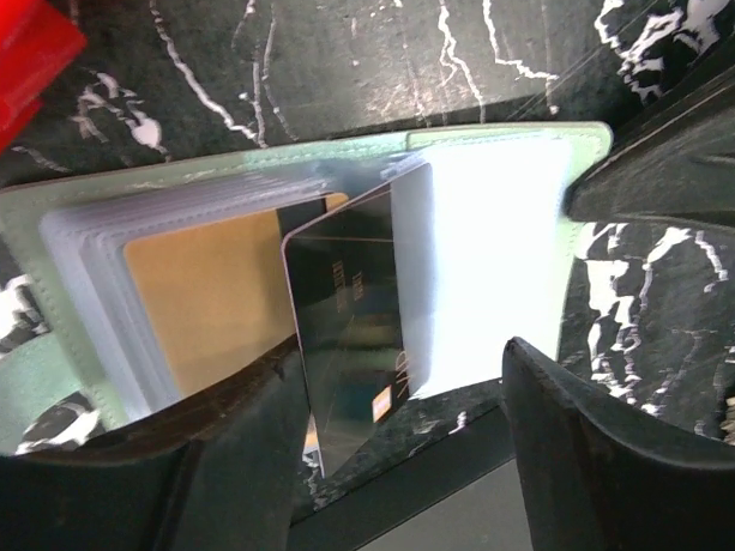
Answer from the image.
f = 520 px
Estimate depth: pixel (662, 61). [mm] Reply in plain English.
Seen from the camera, pixel (662, 61) lies at a depth of 155 millimetres.
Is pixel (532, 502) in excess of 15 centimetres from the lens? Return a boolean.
false
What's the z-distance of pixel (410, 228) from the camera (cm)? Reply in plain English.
Relative to the camera, pixel (410, 228) sits at a depth of 14.8 centimetres.
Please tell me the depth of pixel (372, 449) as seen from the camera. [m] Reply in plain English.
Measured from the camera, pixel (372, 449) is 0.211 metres away.
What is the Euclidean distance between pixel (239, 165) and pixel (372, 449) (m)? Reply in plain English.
Between pixel (239, 165) and pixel (372, 449), the distance is 0.128 metres.
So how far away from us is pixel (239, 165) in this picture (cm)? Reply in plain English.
Pixel (239, 165) has a depth from the camera of 14.0 centimetres.
